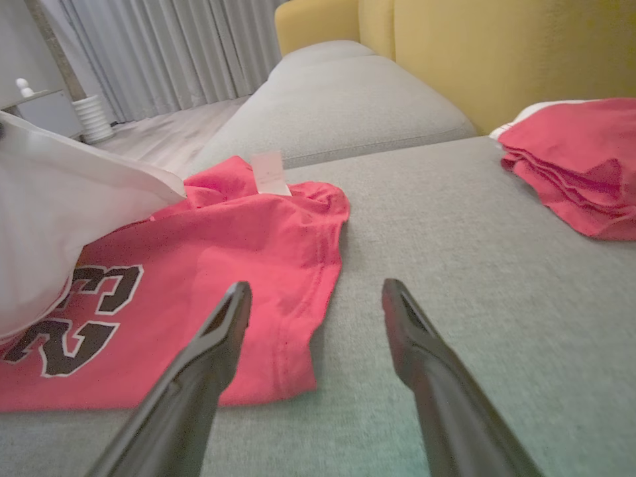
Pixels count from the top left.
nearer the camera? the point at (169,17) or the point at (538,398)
The point at (538,398).
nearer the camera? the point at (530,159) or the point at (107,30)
The point at (530,159).
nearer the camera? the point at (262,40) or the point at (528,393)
The point at (528,393).
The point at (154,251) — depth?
Approx. 0.236 metres.
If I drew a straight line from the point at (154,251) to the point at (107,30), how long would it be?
Approx. 4.073 metres.
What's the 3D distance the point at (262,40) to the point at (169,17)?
Approx. 0.896 metres.
